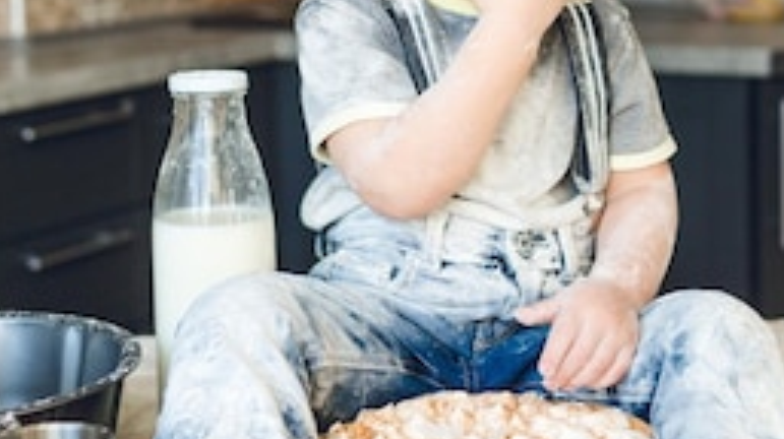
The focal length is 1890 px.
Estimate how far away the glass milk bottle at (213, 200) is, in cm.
122.6
